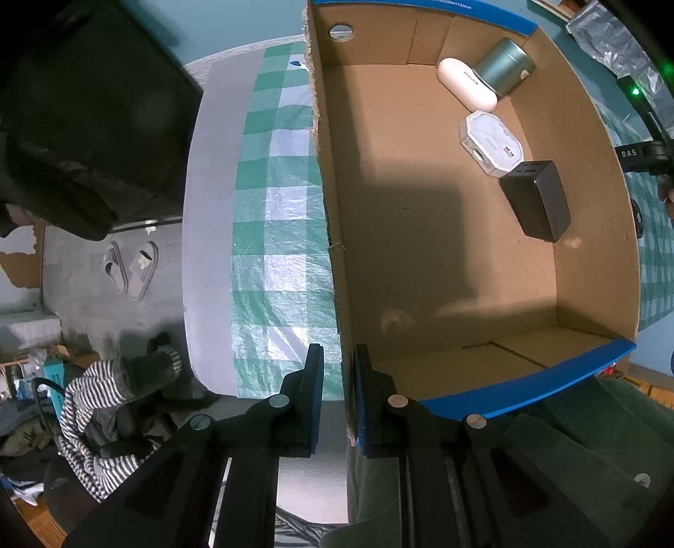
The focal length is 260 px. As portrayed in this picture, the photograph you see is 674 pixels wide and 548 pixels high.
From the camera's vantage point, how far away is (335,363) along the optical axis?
0.210 meters

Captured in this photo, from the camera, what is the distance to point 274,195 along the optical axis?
0.689 ft

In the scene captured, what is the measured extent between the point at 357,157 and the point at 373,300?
0.402 feet

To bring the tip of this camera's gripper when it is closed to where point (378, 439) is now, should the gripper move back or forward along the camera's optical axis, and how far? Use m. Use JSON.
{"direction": "back", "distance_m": 0.064}

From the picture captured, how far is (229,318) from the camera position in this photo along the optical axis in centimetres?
21.4

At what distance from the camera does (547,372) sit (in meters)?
0.105

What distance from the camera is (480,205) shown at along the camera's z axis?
198 millimetres

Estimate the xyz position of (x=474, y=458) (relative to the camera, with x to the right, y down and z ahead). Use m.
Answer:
(0.039, 0.049, 0.053)

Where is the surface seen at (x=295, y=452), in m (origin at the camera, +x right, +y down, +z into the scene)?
(-0.012, 0.052, 0.067)

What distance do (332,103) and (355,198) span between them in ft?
0.342

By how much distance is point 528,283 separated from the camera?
0.196 m

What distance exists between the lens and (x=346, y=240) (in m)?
0.204

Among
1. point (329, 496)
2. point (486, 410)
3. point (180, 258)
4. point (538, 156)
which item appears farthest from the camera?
point (180, 258)

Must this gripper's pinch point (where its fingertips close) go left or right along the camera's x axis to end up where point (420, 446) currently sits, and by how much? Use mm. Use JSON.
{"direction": "right", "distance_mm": 24}

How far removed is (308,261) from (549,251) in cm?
23.9

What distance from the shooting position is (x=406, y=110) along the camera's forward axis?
200 millimetres

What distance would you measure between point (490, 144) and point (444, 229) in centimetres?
9.5

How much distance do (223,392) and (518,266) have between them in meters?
0.304

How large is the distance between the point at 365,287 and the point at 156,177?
0.681 m

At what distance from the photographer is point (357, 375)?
10.4cm

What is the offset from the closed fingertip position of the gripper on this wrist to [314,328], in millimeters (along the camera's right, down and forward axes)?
(-17, 2, 80)

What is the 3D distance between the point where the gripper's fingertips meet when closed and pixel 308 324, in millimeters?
83

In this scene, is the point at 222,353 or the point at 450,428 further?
the point at 222,353

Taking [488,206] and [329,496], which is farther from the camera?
[329,496]

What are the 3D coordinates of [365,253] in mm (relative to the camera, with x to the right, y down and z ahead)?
(25, -24, 204)

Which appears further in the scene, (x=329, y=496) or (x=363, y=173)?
(x=329, y=496)

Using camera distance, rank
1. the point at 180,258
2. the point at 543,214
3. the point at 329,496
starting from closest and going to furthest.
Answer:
the point at 543,214, the point at 329,496, the point at 180,258
